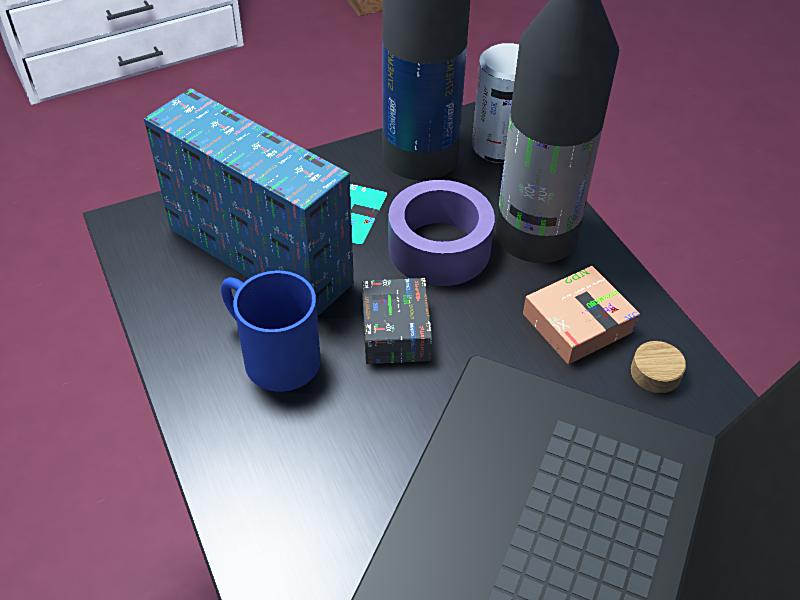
The mug near (276, 309) appears at a camera distance of 0.873 meters.
Weighing pixel (647, 375) against pixel (412, 141) for camera distance, the nearer is pixel (647, 375).
Looking through the camera, the box near (580, 314) is about 0.885 meters away.
The camera sees pixel (429, 434) at a depth of 0.826 meters.
